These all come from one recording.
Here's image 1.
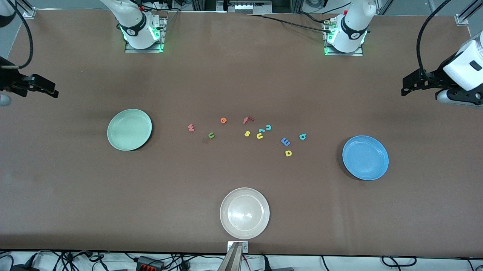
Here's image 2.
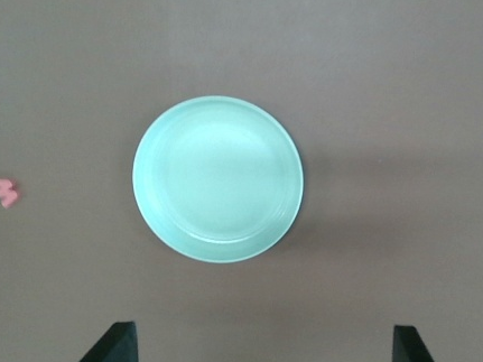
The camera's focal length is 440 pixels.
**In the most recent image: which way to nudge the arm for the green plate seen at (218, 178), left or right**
left

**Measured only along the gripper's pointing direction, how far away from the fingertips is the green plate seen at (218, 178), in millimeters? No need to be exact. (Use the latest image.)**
367

